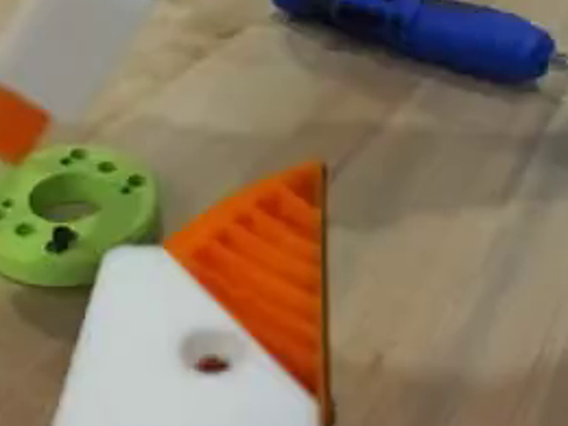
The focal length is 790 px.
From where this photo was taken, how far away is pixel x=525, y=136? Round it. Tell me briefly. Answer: Pixel x=525, y=136 has a depth from the camera of 0.50 m.
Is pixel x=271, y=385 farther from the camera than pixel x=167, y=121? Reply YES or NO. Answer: NO
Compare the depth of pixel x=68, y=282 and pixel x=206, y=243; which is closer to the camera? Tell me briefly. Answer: In the comparison between pixel x=68, y=282 and pixel x=206, y=243, the closer to the camera is pixel x=206, y=243.
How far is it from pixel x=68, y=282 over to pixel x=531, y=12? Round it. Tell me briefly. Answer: The distance separating pixel x=68, y=282 and pixel x=531, y=12 is roughly 0.44 m.
